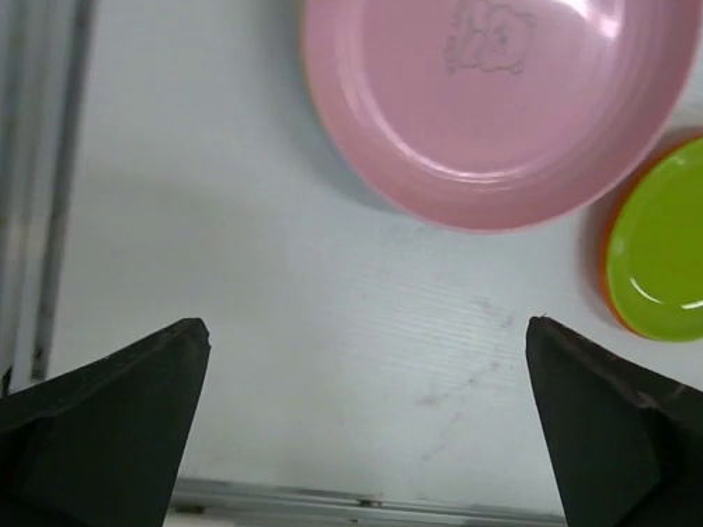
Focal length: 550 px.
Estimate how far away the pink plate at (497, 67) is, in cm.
28.7
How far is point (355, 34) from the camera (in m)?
0.270
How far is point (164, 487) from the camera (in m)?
0.121
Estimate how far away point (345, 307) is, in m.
0.352
